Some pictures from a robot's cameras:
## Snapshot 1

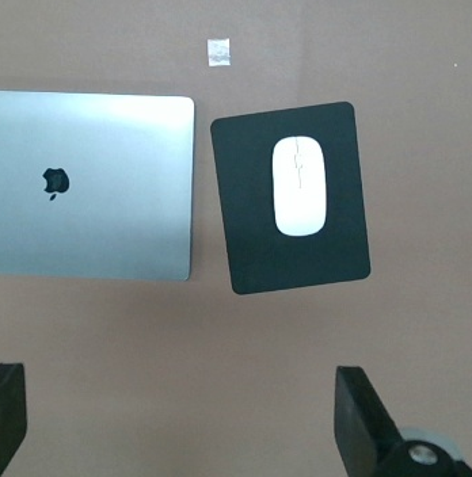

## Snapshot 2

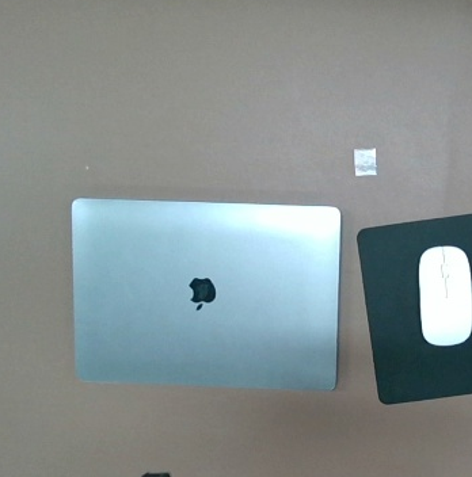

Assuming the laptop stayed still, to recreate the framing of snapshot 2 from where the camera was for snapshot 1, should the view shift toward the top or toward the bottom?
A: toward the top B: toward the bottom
A
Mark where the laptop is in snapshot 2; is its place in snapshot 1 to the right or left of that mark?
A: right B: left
B
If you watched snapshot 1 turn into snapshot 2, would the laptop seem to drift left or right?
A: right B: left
A
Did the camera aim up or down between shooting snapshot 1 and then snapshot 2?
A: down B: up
B
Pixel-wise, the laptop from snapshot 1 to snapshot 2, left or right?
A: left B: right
B
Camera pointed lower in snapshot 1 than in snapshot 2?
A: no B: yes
B
